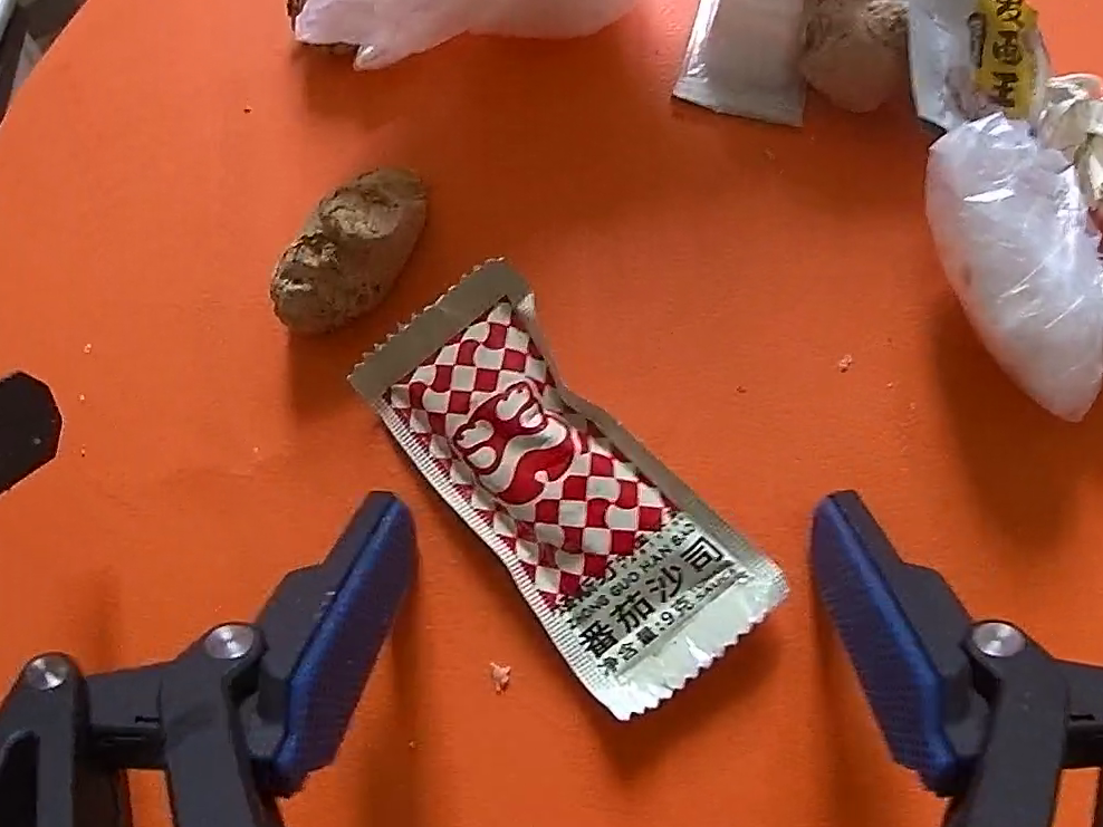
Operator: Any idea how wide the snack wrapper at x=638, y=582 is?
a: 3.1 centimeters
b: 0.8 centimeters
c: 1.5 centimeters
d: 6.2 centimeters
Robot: a
